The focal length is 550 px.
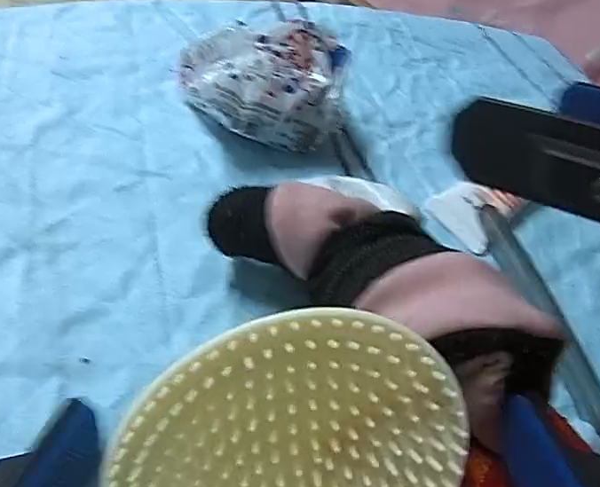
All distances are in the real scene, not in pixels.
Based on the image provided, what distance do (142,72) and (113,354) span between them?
0.437 ft

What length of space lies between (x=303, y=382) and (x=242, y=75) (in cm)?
12.8

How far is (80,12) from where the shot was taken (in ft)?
0.781

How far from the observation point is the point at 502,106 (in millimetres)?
103

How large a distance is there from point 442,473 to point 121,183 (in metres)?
0.133

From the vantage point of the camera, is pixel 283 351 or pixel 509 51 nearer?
pixel 283 351

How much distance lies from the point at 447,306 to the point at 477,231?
0.102 m

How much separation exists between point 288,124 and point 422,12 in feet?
4.890

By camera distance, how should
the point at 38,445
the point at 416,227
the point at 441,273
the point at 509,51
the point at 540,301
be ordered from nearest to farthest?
the point at 38,445 < the point at 441,273 < the point at 416,227 < the point at 540,301 < the point at 509,51

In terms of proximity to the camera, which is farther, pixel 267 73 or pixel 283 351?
pixel 267 73

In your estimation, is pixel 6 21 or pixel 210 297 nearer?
pixel 210 297

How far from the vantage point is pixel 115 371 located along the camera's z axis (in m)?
0.131

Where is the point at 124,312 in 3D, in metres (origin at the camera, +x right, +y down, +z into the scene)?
(-0.048, 0.019, 0.143)

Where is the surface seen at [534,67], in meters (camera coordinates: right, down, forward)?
(0.168, -0.126, 0.351)

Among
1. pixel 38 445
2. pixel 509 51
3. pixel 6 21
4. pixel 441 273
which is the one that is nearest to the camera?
pixel 38 445

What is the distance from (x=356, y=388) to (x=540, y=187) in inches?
2.08

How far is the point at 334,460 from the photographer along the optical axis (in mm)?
97

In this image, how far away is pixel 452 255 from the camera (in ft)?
0.405

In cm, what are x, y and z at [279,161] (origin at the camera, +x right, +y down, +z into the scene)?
(-0.8, -3.1, 20.2)

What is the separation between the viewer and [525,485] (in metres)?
0.095

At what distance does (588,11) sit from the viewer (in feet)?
3.818

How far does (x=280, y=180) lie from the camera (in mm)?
196

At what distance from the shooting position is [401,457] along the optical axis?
0.099 metres
